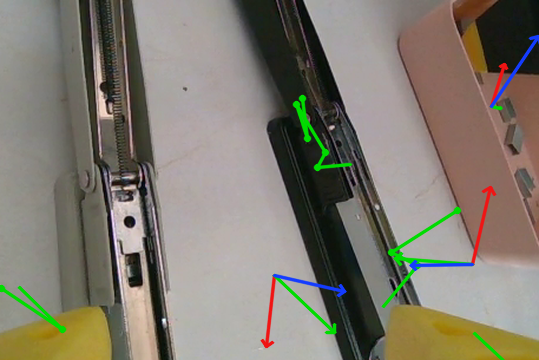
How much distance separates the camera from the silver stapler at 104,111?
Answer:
159 mm
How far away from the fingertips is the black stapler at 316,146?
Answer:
131 mm
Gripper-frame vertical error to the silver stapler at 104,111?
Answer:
17 mm up
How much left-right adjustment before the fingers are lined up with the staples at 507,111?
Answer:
208 mm to the right
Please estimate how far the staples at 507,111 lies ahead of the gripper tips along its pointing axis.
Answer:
276 mm
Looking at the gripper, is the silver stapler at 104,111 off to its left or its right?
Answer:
left
